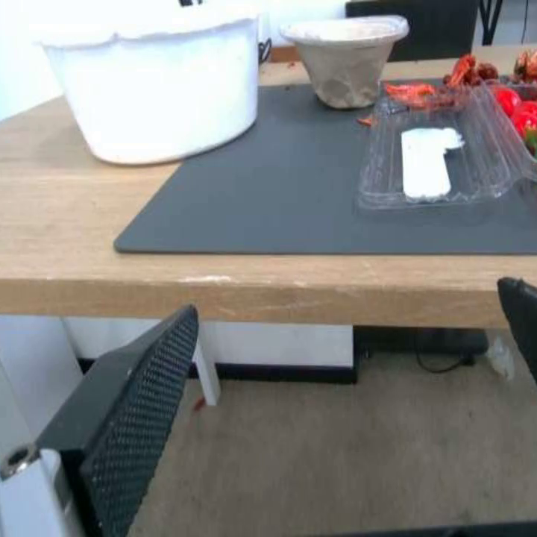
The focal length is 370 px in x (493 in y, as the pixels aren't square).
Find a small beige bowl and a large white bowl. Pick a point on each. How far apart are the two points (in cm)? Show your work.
Small beige bowl: at (346, 56), depth ≈ 38.1 cm
Large white bowl: at (155, 89), depth ≈ 32.0 cm
Difference across the image ≈ 18.1 cm
Depth difference = 38.1 − 32.0 = 6.1 cm
Distance = √(difference across the image² + depth difference²) = √(18.1² + 6.1²) = 19.1 cm
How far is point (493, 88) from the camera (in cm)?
36.8
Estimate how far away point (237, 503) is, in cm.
88.9
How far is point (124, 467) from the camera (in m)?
0.077
